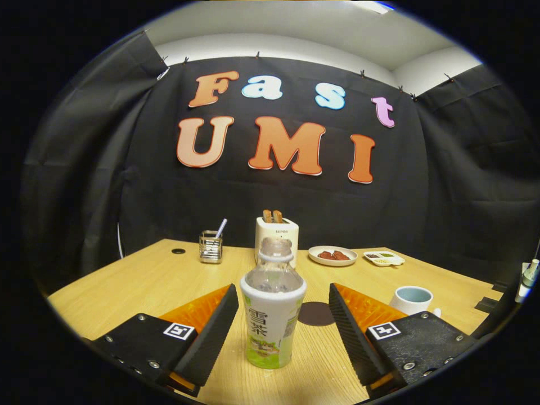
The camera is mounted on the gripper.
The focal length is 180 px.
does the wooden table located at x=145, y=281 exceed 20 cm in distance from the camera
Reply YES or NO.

YES

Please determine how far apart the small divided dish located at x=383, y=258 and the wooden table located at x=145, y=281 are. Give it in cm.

80.0 cm

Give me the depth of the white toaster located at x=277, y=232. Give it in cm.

49.8 cm

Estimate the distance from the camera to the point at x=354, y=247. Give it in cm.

85.6 cm

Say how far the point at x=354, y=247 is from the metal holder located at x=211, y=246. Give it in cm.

70.5 cm

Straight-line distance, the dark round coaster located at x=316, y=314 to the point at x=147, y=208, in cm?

90.1 cm

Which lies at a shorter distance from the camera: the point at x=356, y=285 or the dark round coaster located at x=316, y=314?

the dark round coaster located at x=316, y=314

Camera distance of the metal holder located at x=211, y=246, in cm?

53.1 cm

